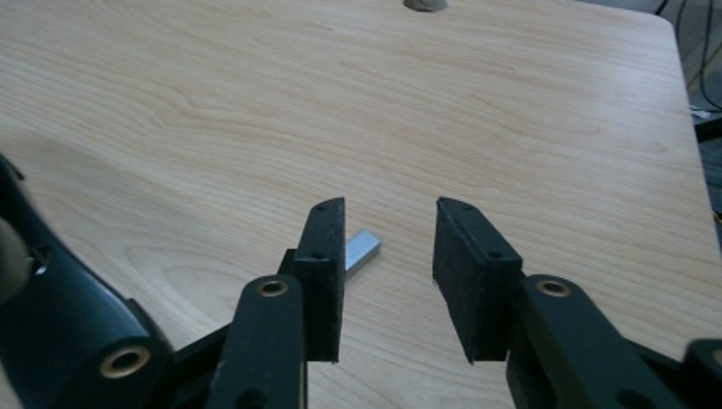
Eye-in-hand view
### At what distance from the camera does point column 406, row 97 appear?
about 29.3 cm

### At what distance from the camera does point column 375, row 89 appear?
about 30.0 cm

### At what distance from the camera does point column 176, row 137 appear?
about 26.0 cm

### At what distance from the camera does point column 538, row 268 appear?
about 19.6 cm

### At what distance from the camera does point column 566, row 96 appear?
about 29.8 cm

### At what distance from the camera does point column 690, row 38 appear?
about 111.5 cm

### What is the direct line distance between point column 176, row 137 and point column 538, row 268?
about 24.8 cm

### Find the distance between point column 414, row 236 and the camera.
about 20.9 cm

